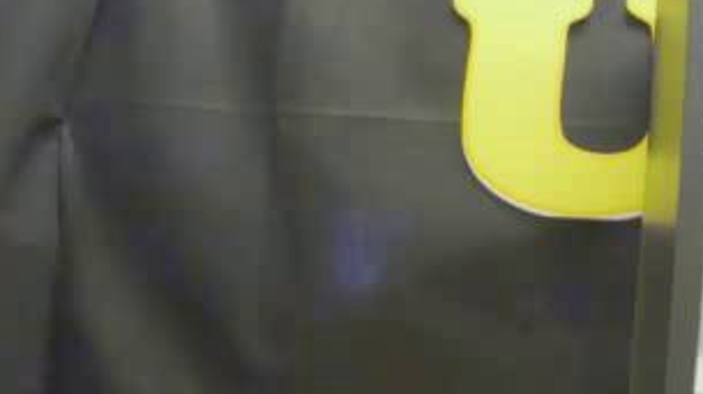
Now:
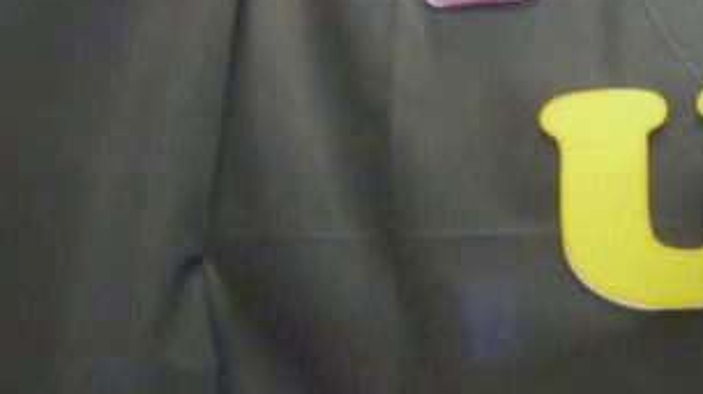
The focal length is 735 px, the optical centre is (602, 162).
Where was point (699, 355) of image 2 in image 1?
[608, 278]
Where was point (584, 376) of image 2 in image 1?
[467, 288]
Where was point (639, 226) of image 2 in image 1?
[548, 123]
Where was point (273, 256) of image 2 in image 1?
[137, 127]
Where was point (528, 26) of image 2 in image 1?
out of view
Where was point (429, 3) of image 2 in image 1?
out of view
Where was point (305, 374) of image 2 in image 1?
[154, 264]
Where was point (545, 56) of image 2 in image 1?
out of view
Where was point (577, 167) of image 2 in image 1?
[487, 52]
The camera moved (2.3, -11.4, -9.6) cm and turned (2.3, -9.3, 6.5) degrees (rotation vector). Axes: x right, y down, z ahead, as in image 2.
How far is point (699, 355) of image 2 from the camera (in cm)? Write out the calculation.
Match in image 1: (608, 278)
Lens distortion: too large to triangulate
Depth ~ 89.8 cm
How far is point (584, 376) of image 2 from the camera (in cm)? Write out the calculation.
Match in image 1: (467, 288)
Lens distortion: too large to triangulate
Depth ~ 92.4 cm
